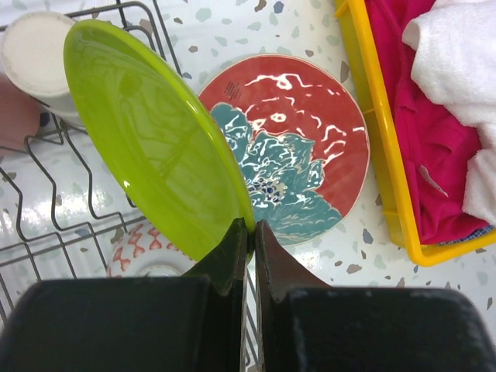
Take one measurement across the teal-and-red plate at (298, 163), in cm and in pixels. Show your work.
Actual span ≈ 20.9 cm
Opposite edges: (257, 57), (336, 224)
Span in the image = √((336 − 257)² + (224 − 57)²) = 185 px
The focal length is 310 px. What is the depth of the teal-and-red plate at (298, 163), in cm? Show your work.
Depth = focal length × actual span ÷ span in the image = 310 × 20.9 ÷ 185 = 35.0 cm
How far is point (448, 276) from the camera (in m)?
0.415
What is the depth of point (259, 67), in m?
0.338
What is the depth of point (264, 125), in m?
0.352
